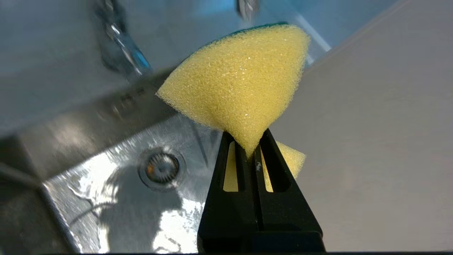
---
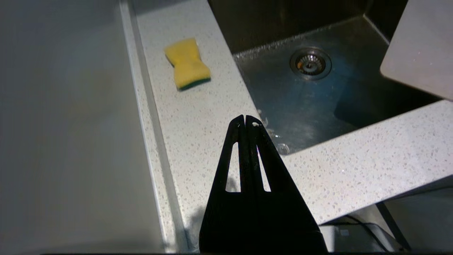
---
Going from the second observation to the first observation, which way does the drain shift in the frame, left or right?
Left
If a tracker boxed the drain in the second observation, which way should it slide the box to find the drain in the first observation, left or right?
Left
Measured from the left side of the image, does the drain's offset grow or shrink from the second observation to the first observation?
Shrink
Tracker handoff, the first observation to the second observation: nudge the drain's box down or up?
Up
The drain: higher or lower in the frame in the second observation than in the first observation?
Higher
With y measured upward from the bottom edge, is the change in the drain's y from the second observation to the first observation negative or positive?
Negative
